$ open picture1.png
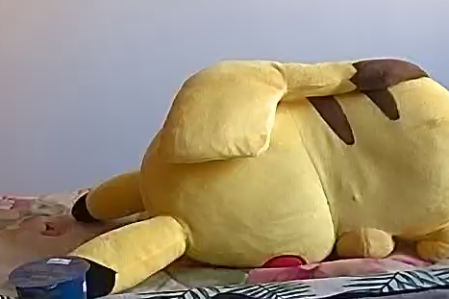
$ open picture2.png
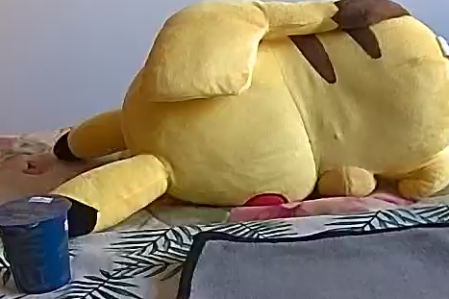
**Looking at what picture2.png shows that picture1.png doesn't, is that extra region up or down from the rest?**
down

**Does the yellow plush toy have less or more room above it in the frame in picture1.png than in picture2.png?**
more

